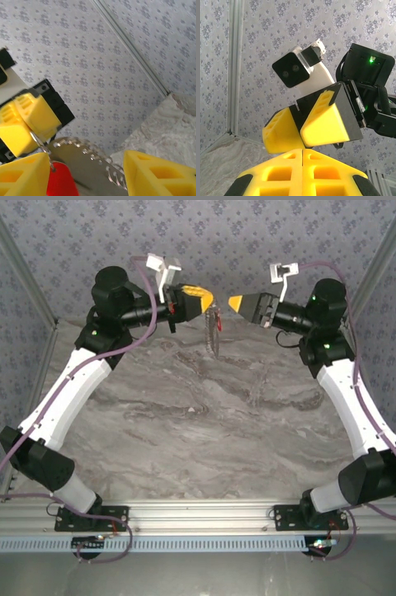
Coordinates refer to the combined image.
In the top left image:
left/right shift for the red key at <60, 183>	0.019 m to the left
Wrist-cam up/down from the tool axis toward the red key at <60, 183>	Down
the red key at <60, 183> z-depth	0.120 m
